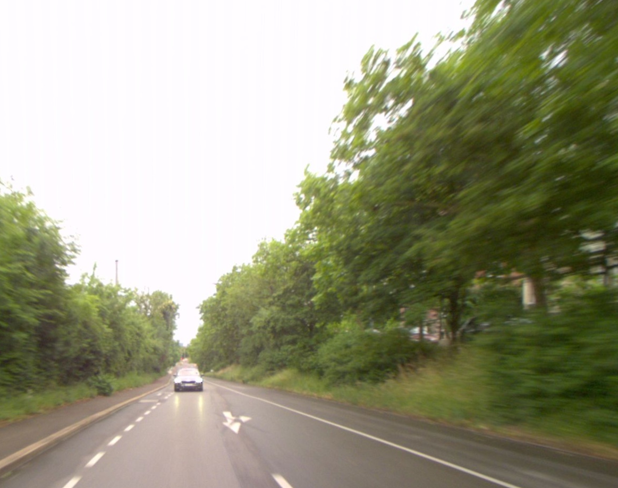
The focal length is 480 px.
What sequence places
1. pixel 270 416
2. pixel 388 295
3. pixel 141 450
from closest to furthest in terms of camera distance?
pixel 141 450 < pixel 270 416 < pixel 388 295

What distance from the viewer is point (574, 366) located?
33.6ft

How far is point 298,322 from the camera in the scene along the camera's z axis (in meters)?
31.9

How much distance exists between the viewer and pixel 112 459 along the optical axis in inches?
290

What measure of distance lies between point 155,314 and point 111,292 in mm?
35420

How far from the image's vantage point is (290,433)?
11.0 metres

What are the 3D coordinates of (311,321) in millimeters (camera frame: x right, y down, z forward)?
(102, 4854, 31817)

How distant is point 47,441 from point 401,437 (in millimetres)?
7878

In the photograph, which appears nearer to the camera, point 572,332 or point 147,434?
point 147,434

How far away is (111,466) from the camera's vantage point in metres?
6.85

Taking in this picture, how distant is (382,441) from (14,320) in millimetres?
9433

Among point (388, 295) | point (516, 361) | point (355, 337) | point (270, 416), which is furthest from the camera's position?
point (355, 337)

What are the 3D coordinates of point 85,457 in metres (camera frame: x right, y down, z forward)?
(-3.87, 3.66, 7.43)

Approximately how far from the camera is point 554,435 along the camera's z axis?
10.5 m

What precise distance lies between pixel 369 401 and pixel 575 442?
9789 mm

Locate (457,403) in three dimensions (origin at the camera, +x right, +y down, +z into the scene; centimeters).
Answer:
(398, 441, 1420)

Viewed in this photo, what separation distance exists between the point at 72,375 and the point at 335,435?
43.9ft

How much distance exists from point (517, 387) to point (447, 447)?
227cm

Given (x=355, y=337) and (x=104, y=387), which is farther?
(x=355, y=337)

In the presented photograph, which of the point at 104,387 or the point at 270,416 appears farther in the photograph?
the point at 104,387

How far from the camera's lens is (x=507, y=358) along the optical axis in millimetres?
12555

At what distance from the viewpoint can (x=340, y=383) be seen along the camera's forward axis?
2357cm

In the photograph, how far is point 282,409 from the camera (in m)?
17.3
